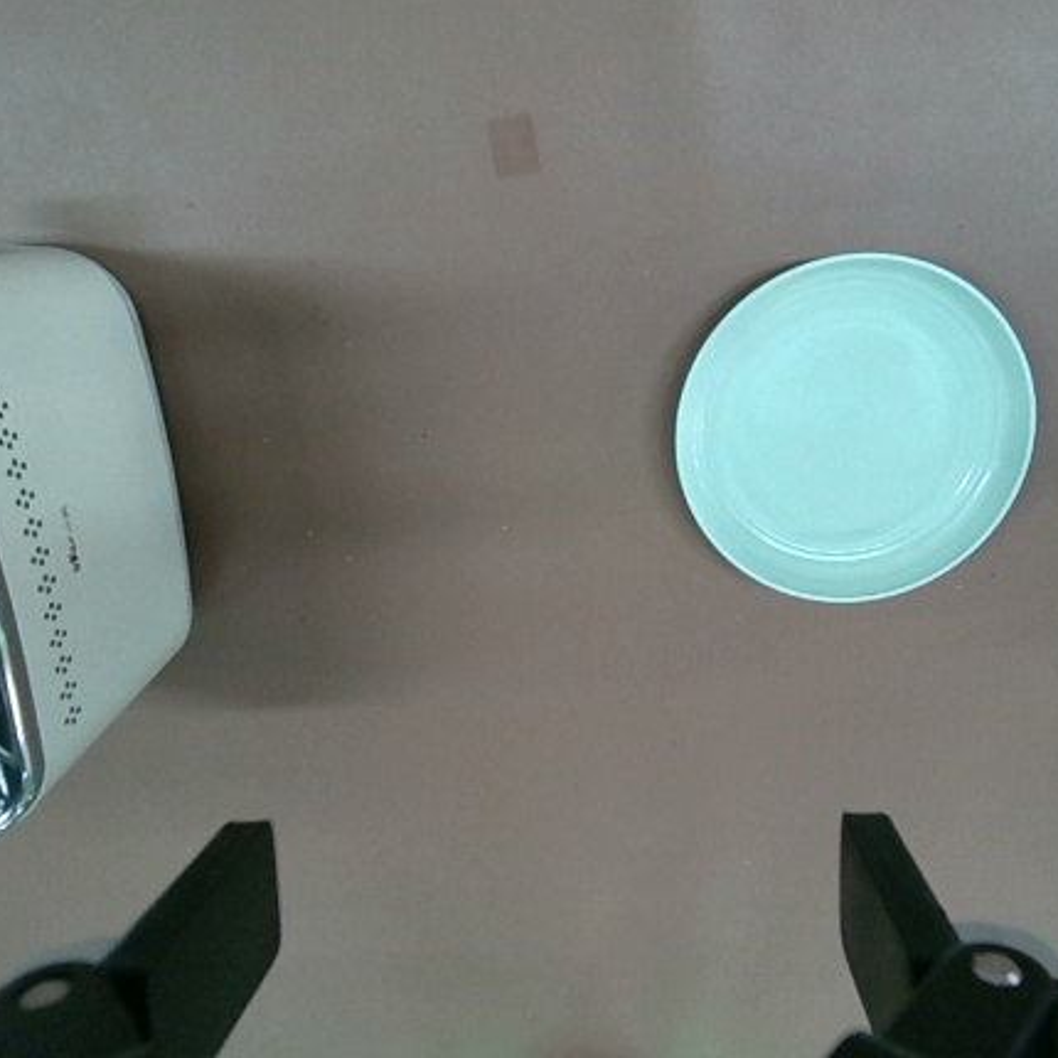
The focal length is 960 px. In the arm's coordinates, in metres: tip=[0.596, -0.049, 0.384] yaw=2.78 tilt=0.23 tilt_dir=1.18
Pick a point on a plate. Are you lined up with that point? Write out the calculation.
Plate: at (855, 407)
Going straight down, the gripper lands at: (610, 370)
Gap right in the image ~ 0.137 m
Gap up in the image ~ -0.021 m
Image right, in the arm's axes = (cos(yaw), sin(yaw)) = (cos(2.78), sin(2.78)) = (-0.935, 0.354)
Image up, in the arm's axes = (-sin(yaw), cos(yaw)) = (-0.354, -0.935)
Move = gap right * image right + gap up * image up = 0.137 * (-0.935, 0.354) + (-0.021) * (-0.354, -0.935) = (-0.121, 0.068) m
Goal = tip + move = (0.596, -0.049) + (-0.121, 0.068) = (0.475, 0.019) m
Distance to move = sqrt((-0.121)**2 + 0.068**2) = 0.139 m
Lined up (within 0.02 m)? 0.139 >= 0.02, so no
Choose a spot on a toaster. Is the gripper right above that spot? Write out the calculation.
Toaster: at (8, 542)
Going straight down, the gripper lands at: (610, 370)
Gap right in the image ~ -0.246 m
Gap up in the image ~ -0.033 m
Image right, in the arm's axes = (cos(yaw), sin(yaw)) = (cos(2.78), sin(2.78)) = (-0.935, 0.354)
Image up, in the arm's axes = (-sin(yaw), cos(yaw)) = (-0.354, -0.935)
Move = gap right * image right + gap up * image up = -0.246 * (-0.935, 0.354) + (-0.033) * (-0.354, -0.935) = (0.242, -0.056) m
Goal = tip + move = (0.596, -0.049) + (0.242, -0.056) = (0.838, -0.105) m
Distance to move = sqrt(0.242**2 + (-0.056)**2) = 0.248 m
Lined up (within 0.02 m)? 0.248 >= 0.02, so no
